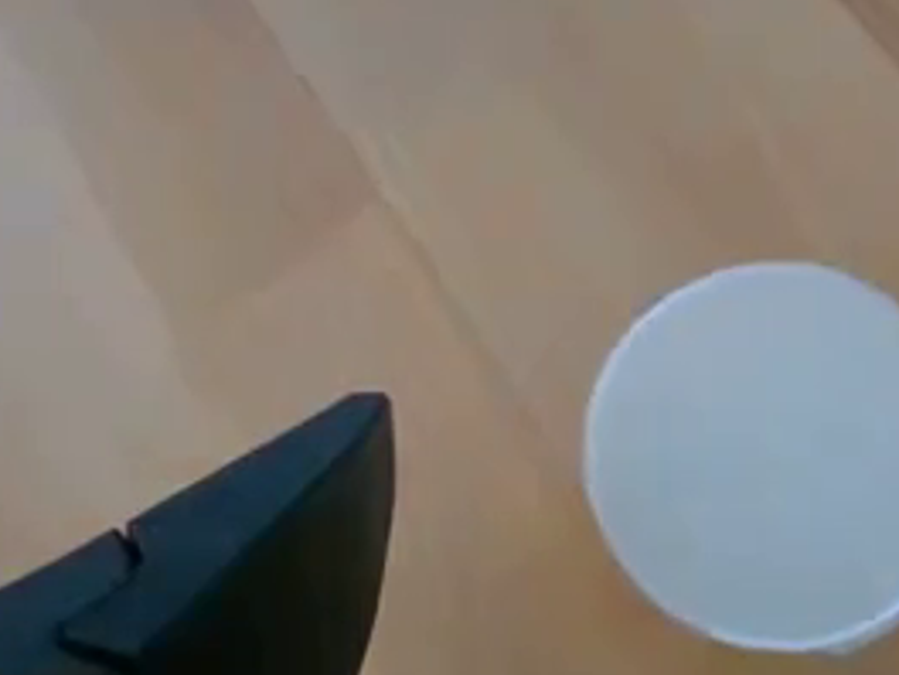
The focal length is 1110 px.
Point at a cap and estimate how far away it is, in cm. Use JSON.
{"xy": [781, 458], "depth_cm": 13.0}
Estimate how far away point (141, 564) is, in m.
0.071
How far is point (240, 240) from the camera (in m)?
0.214
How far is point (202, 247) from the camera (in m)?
0.214
